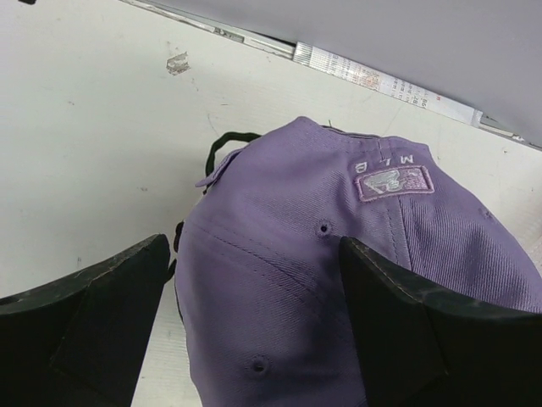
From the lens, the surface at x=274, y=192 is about 153 millimetres away.
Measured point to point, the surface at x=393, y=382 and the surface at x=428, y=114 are 487 millimetres apart.
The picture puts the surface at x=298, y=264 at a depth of 143 millimetres.
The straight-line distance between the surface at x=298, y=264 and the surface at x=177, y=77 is 325 millimetres.
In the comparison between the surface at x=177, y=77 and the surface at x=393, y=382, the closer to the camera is the surface at x=393, y=382.
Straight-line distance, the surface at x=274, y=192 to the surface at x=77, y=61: 332 millimetres.
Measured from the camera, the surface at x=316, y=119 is 437 millimetres away.
